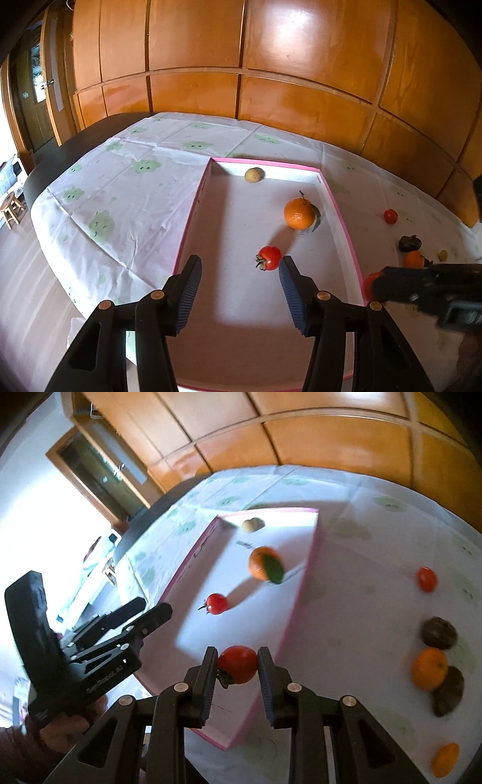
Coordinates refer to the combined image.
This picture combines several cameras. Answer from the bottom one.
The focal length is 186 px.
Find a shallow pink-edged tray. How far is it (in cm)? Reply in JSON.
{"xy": [269, 608], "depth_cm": 20.5}
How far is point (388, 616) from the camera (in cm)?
14.3
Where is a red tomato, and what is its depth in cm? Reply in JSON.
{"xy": [238, 664], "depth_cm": 11.0}
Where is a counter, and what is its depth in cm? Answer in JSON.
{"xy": [356, 621], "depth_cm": 15.8}
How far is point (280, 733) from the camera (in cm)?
13.6
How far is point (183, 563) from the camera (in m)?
0.28
